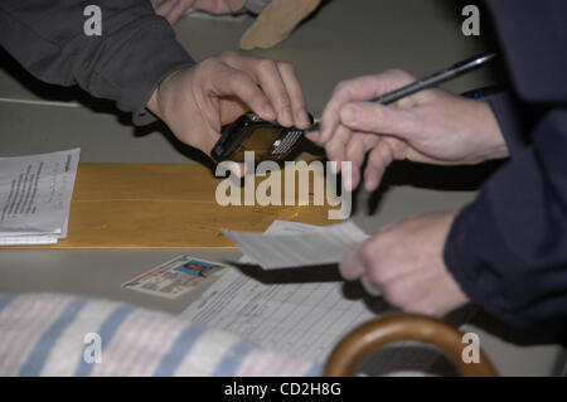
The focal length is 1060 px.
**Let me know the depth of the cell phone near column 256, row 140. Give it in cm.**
108.2 cm

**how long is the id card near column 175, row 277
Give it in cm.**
9.6 cm

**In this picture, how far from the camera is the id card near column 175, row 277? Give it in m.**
0.976 m

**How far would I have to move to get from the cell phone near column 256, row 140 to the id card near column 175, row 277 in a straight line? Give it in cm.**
18.4 cm

